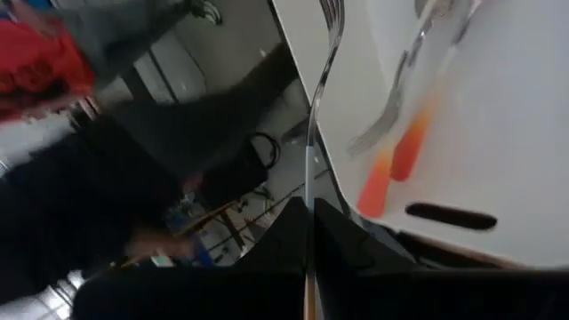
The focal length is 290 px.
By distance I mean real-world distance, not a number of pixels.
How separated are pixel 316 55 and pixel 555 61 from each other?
13.5 centimetres

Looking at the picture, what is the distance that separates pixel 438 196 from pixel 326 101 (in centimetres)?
11.1

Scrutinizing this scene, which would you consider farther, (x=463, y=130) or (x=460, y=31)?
(x=463, y=130)

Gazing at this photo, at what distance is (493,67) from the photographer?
0.18 m

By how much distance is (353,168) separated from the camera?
22.5 cm

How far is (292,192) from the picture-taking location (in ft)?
7.54

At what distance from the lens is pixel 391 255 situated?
0.06m

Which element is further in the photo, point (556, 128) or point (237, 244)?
point (237, 244)

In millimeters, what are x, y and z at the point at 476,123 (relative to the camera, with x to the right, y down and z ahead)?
(136, -29, 205)

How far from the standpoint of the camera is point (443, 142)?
0.23 metres

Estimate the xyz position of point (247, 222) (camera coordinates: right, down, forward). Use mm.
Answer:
(-455, 702, 3388)

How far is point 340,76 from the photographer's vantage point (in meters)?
0.21

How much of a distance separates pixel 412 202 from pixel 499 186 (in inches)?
2.44

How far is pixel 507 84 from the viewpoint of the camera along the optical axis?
0.18 m

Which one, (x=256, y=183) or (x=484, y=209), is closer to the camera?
(x=484, y=209)

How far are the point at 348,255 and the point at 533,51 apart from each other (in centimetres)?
18.2

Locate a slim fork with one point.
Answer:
(327, 66)

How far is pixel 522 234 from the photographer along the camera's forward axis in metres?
0.17
